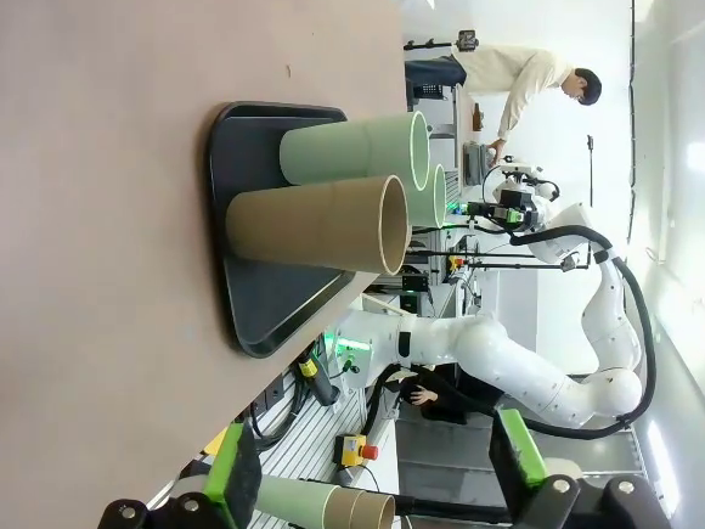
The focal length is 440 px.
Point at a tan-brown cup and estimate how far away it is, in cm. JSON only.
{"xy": [347, 224], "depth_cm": 34.9}
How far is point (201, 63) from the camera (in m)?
0.345
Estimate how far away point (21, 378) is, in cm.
19.8
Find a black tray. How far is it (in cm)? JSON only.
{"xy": [271, 297], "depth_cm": 48.2}
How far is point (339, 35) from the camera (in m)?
0.628
